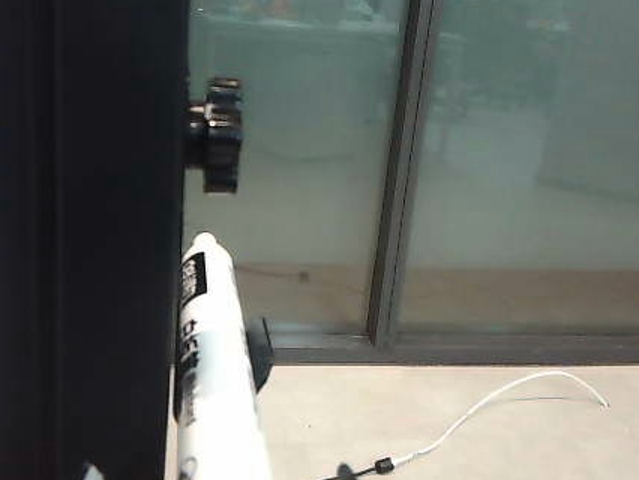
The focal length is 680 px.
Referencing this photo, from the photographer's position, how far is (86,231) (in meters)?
0.115

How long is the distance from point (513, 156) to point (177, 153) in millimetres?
1657

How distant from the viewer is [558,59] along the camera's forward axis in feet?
5.265

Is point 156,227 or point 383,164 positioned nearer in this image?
point 156,227

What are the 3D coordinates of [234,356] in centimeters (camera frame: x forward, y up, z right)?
(13.8, -2.3, -1.7)

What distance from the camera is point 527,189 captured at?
172.7 cm

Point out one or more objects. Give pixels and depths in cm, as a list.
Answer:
- black knob [218,132]: 12.1 cm
- marker pen [218,414]: 11.7 cm

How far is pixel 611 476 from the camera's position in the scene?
1542 mm

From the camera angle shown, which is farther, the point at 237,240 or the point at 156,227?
the point at 237,240

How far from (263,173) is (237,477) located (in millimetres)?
1518

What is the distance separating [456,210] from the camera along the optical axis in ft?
5.627

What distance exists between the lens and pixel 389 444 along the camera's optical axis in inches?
60.60

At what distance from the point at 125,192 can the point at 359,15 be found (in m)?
1.469

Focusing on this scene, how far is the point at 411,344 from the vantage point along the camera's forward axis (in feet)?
6.020

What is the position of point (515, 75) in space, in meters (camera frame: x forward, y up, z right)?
(1.603, 0.383, 0.455)

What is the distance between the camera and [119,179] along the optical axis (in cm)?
11.3
